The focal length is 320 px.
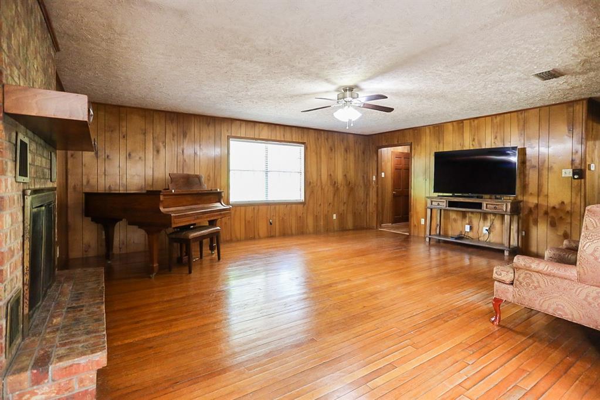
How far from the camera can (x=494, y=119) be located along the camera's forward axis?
18.0 feet

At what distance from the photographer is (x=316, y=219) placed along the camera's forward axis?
722 cm

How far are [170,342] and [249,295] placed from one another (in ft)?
3.33

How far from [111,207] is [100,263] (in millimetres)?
980

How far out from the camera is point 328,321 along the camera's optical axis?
8.40 feet

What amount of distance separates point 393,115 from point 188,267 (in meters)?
4.22

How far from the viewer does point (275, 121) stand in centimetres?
620

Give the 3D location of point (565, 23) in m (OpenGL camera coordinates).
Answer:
(2.02, 1.34, -2.40)

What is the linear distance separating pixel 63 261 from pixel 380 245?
16.2 ft

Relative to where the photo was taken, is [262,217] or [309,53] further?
[262,217]

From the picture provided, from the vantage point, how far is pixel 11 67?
1.45m

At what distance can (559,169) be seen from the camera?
474cm

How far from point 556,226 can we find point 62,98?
607 cm

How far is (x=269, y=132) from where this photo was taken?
646cm

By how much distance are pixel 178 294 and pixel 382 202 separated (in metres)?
6.09

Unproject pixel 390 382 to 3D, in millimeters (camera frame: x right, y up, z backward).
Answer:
(511, -1034, -1784)

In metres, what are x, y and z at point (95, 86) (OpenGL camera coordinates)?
(-2.57, 1.43, -3.97)

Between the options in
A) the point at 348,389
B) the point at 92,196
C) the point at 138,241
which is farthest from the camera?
the point at 138,241

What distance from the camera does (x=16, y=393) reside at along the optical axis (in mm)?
1350

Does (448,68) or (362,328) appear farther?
(448,68)

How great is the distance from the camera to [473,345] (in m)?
2.20

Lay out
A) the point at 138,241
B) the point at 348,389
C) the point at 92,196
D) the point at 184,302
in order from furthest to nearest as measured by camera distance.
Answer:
the point at 138,241 → the point at 92,196 → the point at 184,302 → the point at 348,389
